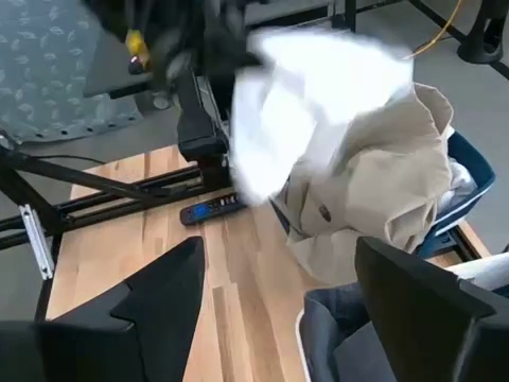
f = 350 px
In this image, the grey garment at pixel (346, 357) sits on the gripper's right.
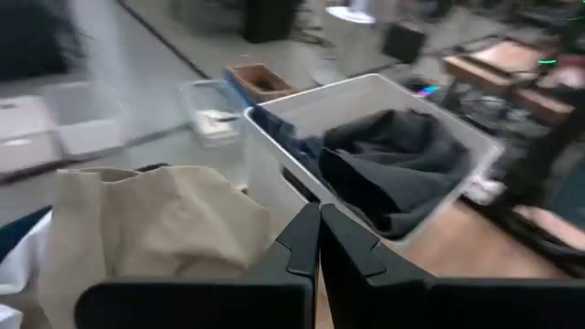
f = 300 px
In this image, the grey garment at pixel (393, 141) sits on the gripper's right.
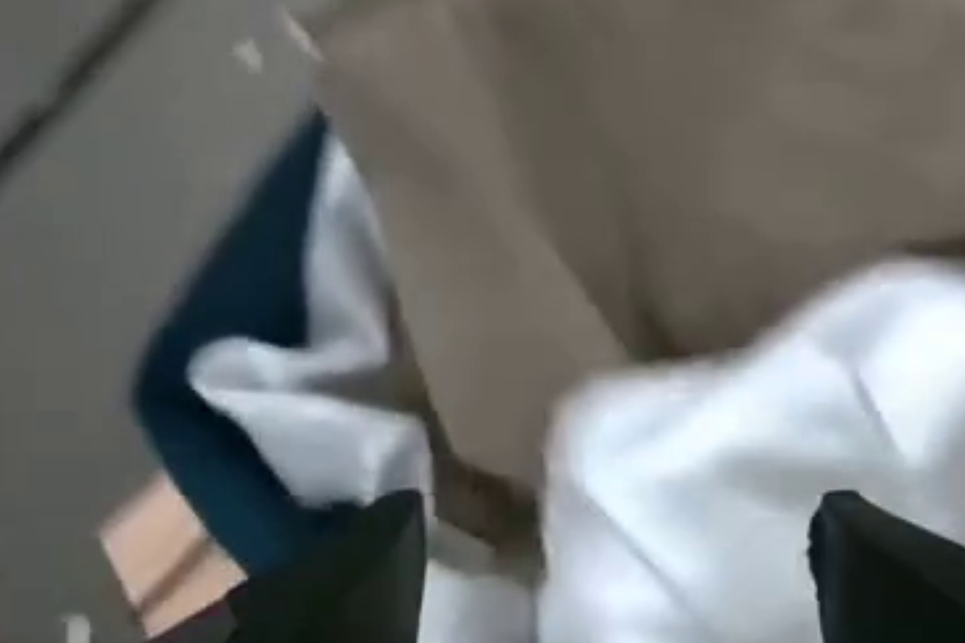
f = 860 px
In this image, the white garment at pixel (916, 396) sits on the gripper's right.
